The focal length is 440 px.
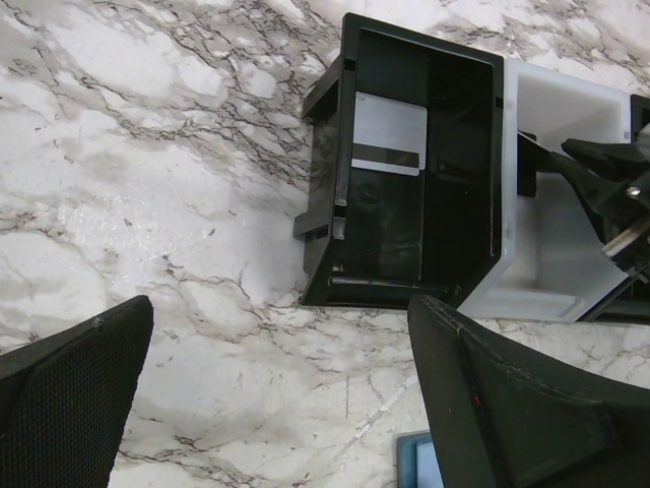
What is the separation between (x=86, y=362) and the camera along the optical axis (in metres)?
0.098

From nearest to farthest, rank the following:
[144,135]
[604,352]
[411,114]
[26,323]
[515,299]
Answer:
[26,323] → [144,135] → [515,299] → [411,114] → [604,352]

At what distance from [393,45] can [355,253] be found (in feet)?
0.484

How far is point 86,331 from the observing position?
4.00 inches

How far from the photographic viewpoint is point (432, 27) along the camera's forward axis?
388 mm

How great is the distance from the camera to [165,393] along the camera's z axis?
0.283 metres

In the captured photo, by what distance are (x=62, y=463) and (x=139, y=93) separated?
26.5 centimetres

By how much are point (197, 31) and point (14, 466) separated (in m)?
0.310

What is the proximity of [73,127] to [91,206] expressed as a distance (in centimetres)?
5.3

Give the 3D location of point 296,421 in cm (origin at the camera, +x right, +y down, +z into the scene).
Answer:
(-2.1, 12.8, 31.4)

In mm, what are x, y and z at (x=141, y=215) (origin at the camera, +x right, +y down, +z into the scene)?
(-123, -19, 288)

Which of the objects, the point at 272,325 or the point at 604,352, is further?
the point at 604,352

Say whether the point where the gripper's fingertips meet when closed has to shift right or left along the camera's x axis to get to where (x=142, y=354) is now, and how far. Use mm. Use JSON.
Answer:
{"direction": "left", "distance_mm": 42}

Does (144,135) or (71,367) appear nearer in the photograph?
(71,367)

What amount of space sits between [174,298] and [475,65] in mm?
260

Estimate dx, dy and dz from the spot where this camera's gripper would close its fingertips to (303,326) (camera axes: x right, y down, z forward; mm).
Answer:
(-1, 40, 174)

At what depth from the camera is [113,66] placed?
290 mm

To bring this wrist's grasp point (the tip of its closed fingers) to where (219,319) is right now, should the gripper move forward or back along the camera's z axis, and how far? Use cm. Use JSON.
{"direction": "forward", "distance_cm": 15.2}

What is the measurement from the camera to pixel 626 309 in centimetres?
38.6

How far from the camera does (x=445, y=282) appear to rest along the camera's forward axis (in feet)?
1.086

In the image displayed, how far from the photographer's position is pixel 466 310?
33.3cm

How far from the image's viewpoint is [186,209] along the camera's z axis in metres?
0.299

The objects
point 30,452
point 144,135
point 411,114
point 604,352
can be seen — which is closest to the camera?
point 30,452

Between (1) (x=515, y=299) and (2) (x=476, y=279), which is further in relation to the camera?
(1) (x=515, y=299)

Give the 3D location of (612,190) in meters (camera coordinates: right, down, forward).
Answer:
(0.159, -0.029, 0.251)

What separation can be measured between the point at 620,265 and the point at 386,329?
0.527 ft

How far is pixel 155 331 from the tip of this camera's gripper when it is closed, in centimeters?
17.1
